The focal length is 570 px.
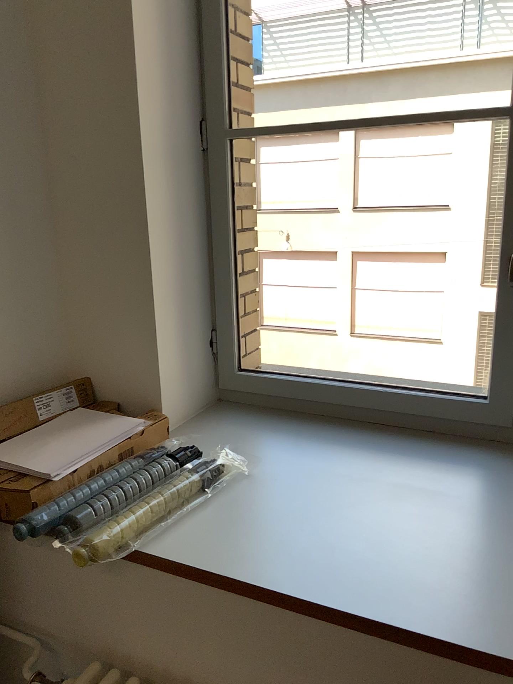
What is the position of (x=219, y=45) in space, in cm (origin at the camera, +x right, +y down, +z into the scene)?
(-10, -78, 154)

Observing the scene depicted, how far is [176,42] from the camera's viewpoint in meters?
1.48

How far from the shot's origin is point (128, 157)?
1396mm

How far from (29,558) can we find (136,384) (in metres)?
0.51

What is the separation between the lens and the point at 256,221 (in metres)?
2.99

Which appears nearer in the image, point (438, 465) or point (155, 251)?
point (438, 465)

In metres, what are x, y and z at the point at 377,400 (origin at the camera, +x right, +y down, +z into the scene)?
(0.33, 0.18, 1.56)

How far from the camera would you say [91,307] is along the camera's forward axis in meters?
1.55

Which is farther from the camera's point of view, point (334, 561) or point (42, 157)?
point (42, 157)

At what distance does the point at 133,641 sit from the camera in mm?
1134

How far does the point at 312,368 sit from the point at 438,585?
120 cm

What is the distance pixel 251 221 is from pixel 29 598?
1.25 metres

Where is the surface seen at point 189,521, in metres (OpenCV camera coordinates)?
(-0.13, 0.37, 1.13)

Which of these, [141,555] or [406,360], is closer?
[141,555]

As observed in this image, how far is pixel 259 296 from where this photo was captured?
2.06 m

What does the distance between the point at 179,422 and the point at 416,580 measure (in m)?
0.85

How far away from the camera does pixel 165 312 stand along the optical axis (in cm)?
154

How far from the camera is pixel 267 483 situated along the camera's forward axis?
4.17 feet

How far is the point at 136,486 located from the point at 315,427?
0.58 metres

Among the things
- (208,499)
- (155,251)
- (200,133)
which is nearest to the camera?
(208,499)

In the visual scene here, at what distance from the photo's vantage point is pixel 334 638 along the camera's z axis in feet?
3.01

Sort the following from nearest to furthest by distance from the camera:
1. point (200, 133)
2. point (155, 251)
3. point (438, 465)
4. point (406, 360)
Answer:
point (438, 465), point (155, 251), point (200, 133), point (406, 360)

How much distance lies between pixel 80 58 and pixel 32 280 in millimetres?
562
